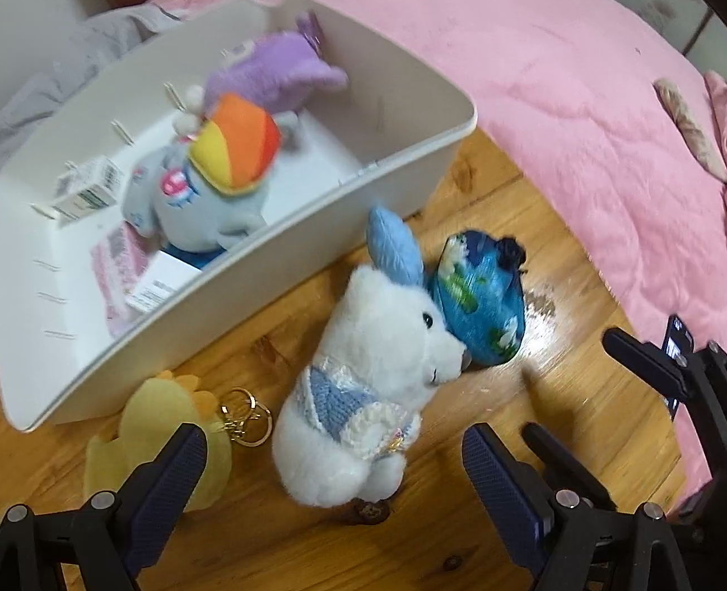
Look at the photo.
Depth of point [513, 431] from the viewer, in mm? Roughly is fine.
About 174 millimeters.
Give me the depth of the white plush bear at pixel [369, 373]. In mm, please. Roughly is fine.
About 134 millimeters.
What distance is point [516, 482] from the camera at, in mm? Roughly is fine.
About 76 millimeters.
Please report the distance between the lens and point [327, 98]. In mm, please. Roughly is fine.
About 226 millimeters.
Depth to point [276, 306], please. In mm, please. Roughly is fine.
About 192 millimeters.
Tell me the distance between the camera and point [135, 306]. In mm, please. Roughly is fine.
About 157 millimeters.
For this image, determine the depth of point [507, 466]. In mm, please. Roughly is fine.
About 83 millimeters.
